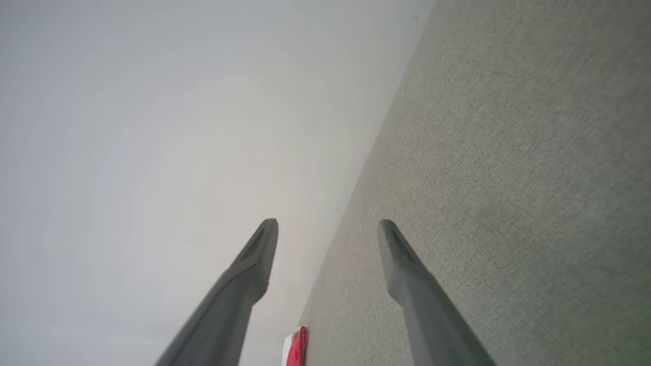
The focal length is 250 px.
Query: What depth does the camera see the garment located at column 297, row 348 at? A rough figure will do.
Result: about 19 inches
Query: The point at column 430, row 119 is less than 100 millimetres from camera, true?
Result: no
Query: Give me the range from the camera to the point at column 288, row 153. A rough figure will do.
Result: about 23 inches
